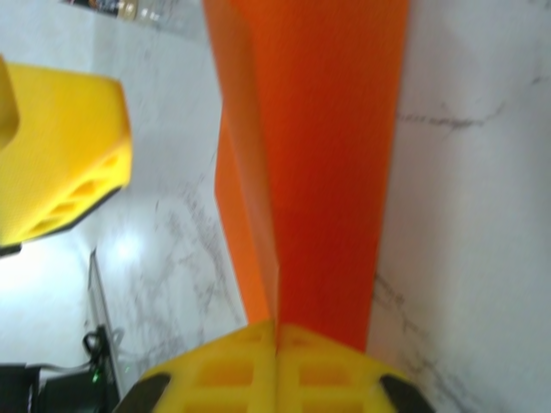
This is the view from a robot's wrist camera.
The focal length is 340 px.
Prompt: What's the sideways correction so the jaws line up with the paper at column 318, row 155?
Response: Right by 1.0cm.

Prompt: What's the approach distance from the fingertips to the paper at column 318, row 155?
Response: 1.2cm.

